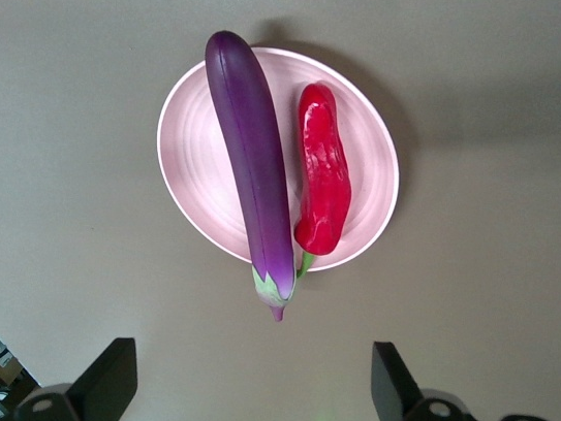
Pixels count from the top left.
[request] Tell me the distance from the viewpoint to the red chili pepper @ (323, 173). A rough figure will do. Don't use digits.
[reply] two hundred eighty-two millimetres
[request] distance camera the pale pink plate @ (193, 157)
A rough figure will do. Don't use digits.
[reply] three hundred forty-seven millimetres
[request] Which of the purple eggplant @ (250, 169) and the spot at (211, 196) is the camera farther from?
[reply] the spot at (211, 196)
[request] Estimate how far from the lens the spot at (134, 362) is. A rough figure will do. Don't use digits.
[reply] one hundred fifty millimetres
